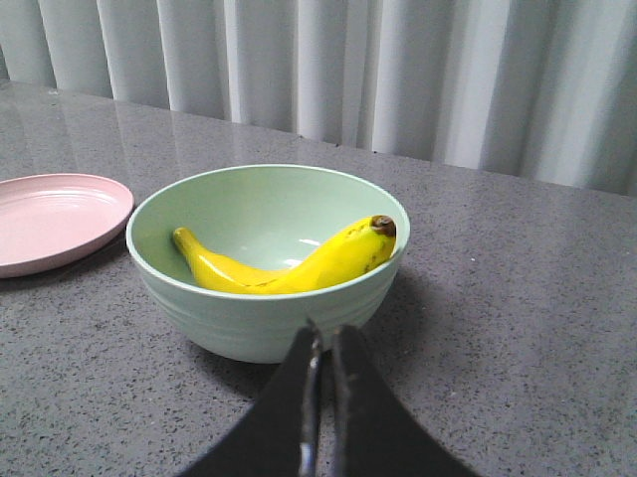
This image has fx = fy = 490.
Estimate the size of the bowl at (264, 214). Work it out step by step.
True size ≈ 15.7 cm
Edge pixels: (134, 263), (398, 263)
Size in the image = 398 - 134 = 264 px
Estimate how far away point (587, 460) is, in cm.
28.9
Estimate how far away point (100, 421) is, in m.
0.300
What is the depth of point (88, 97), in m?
0.987
